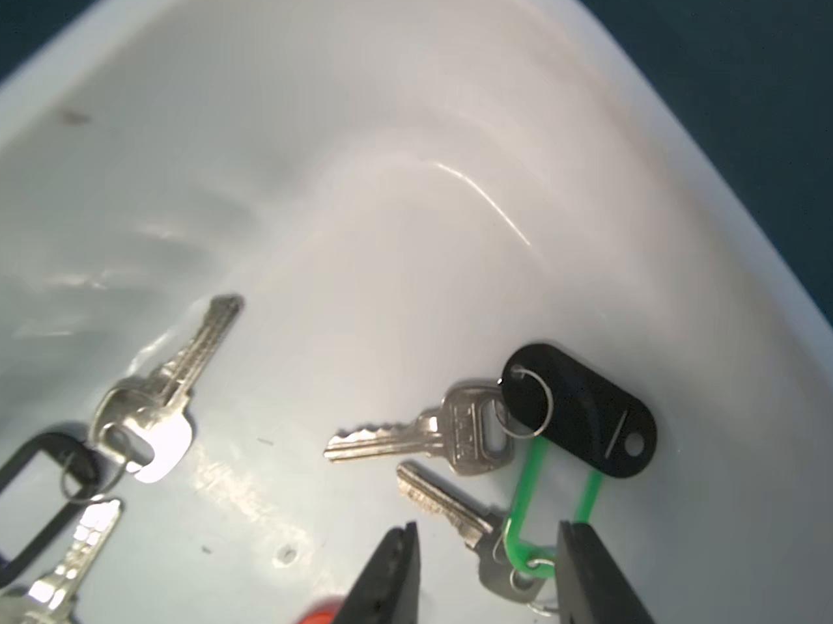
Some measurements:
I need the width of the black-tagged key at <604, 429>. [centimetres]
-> 2.2 centimetres
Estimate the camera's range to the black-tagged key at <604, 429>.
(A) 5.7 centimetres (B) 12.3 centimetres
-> (B)
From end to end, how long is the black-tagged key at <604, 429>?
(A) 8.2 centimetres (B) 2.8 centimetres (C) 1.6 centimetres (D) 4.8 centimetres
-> (D)
